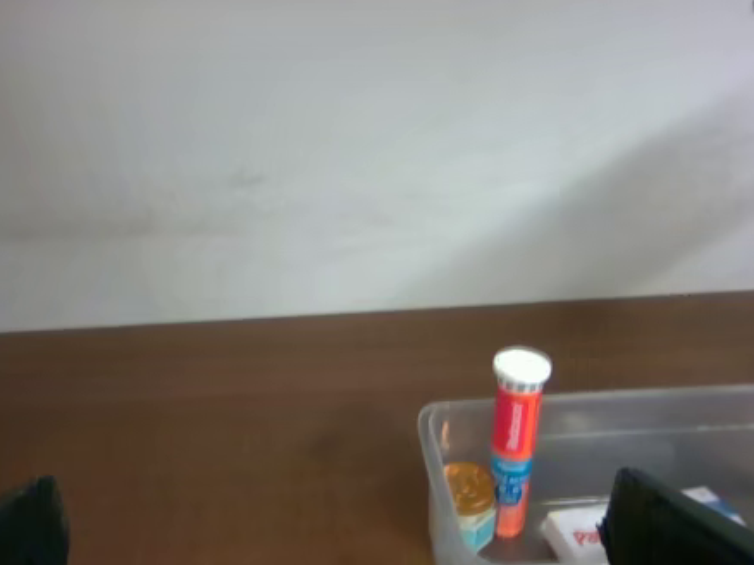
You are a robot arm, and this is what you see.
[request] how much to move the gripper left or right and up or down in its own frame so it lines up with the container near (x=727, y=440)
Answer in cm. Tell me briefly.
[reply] It's 27.4 cm to the right and 18.8 cm down.
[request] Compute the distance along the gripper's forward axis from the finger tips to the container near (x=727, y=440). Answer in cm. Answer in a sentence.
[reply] Only counting the approach direction, the container near (x=727, y=440) is forward of the fingertip plane by 24.1 cm.
